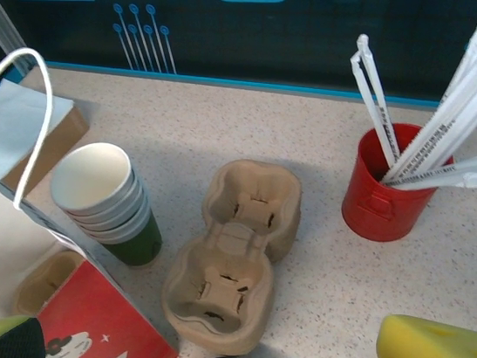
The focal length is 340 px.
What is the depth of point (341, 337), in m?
0.382
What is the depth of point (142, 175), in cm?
57.1
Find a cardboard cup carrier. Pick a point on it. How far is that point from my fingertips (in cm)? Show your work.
Where the fingertips would meet: pixel (207, 333), depth ≈ 9.3 cm
Cardboard cup carrier: pixel (232, 254), depth ≈ 35.6 cm
Ahead = object depth − fingertip depth = 35.6 − 9.3 = 26.3 cm
Right of the fingertips ≈ 3.0 cm
Down from the fingertips ≈ 1.6 cm
Straight-line distance = √(ahead² + right² + down²) = √(26.3² + 3.0² + 1.6²) = 26.5 cm
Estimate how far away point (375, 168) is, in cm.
42.7
